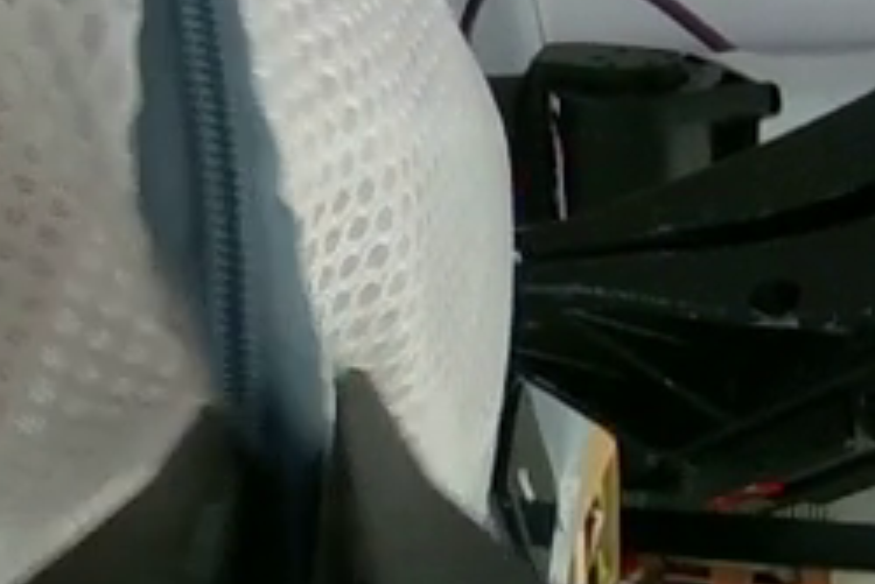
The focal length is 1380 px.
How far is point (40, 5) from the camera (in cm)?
13.3
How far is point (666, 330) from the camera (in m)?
0.287
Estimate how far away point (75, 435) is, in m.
0.147
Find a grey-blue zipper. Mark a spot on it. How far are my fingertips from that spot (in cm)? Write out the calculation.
Where the fingertips would meet: pixel (284, 402), depth ≈ 14.9 cm
Grey-blue zipper: pixel (229, 243), depth ≈ 13.0 cm
Ahead = object depth - fingertip depth = 13.0 - 14.9 = -1.9 cm
Right of the fingertips ≈ -0.5 cm
Down from the fingertips ≈ -1.7 cm
Straight-line distance = √(ahead² + right² + down²) = √((-1.9)² + (-0.5)² + (-1.7)²) = 2.6 cm
